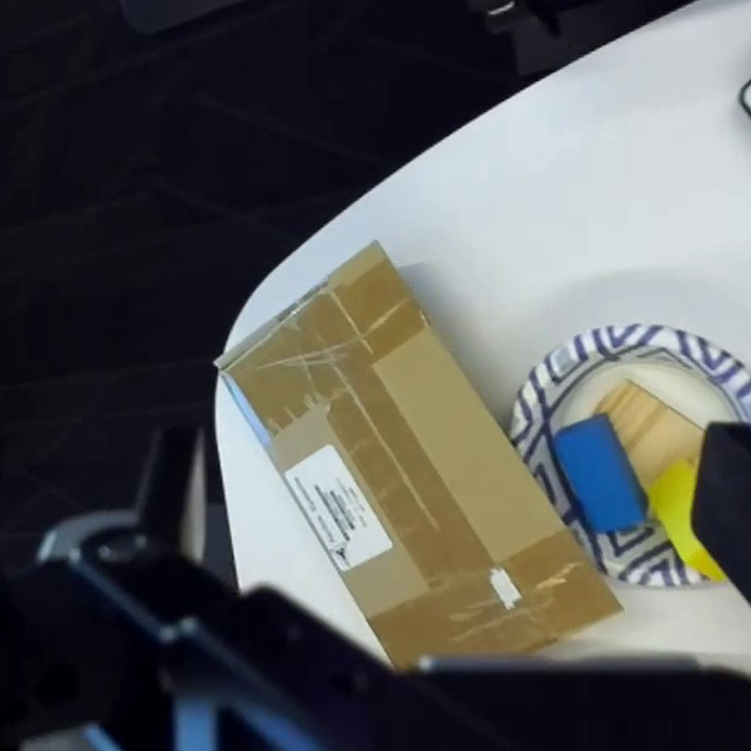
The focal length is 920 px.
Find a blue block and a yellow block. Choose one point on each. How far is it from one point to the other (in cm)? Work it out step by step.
Blue block: at (609, 495), depth: about 53.1 cm
Yellow block: at (670, 492), depth: about 52.9 cm
Gap across the image: about 3.5 cm
Depth gap = 53.1 - 52.9 = 0.2 cm
Total distance = sqrt(gap across the image^2 + depth gap^2) = sqrt(3.5^2 + 0.2^2) = 3.5 cm
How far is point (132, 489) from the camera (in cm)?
182.2
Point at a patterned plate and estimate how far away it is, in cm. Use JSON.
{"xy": [636, 558], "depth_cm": 54.1}
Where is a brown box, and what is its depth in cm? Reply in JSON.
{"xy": [470, 576], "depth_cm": 54.1}
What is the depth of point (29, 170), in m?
1.82
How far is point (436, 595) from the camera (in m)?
0.55
